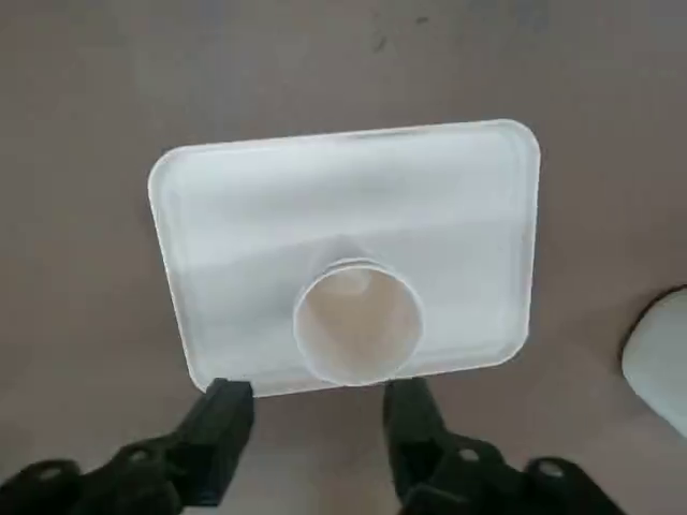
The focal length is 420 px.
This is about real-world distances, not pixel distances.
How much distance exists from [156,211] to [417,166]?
0.674 feet

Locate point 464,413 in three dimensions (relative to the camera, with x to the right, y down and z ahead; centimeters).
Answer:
(11.7, 15.1, 41.2)

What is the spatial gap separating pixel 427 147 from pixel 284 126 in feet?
0.37

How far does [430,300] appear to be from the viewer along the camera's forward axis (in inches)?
14.51

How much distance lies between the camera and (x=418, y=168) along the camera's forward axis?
331 mm

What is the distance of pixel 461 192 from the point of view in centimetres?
34.0

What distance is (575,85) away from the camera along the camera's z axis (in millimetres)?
326

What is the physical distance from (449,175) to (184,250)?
0.726ft

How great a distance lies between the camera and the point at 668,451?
1.506ft

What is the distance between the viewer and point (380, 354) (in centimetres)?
29.6

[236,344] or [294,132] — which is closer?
[294,132]

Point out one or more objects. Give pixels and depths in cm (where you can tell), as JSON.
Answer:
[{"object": "white round disposable inner cup", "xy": [360, 325], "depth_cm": 33.7}, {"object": "matching white outer cup", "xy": [346, 261]}]

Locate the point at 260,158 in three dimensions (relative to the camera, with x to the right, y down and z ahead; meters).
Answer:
(-0.066, -0.079, 0.316)

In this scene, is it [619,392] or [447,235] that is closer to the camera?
[447,235]

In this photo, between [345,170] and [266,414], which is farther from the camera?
[266,414]

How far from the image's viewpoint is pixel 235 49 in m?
0.29

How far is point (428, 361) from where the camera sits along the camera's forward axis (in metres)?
0.39

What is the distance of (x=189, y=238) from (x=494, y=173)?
0.25 meters
